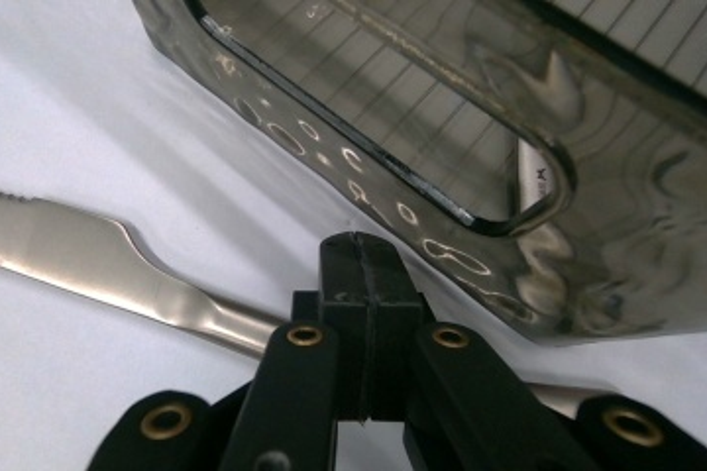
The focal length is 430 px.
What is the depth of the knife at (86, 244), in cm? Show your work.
Real size ~ 2.1 cm
Edge pixels: (71, 291), (97, 215)
Size in pixels = sqrt((97 - 71)**2 + (291 - 215)**2) = 80 px
Distance from the camera = focal length * real size / size in pixels = 430 * 2.1 / 80 = 11.3 cm
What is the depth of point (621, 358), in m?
0.107
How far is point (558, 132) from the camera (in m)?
0.053
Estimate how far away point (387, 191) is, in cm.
9.5
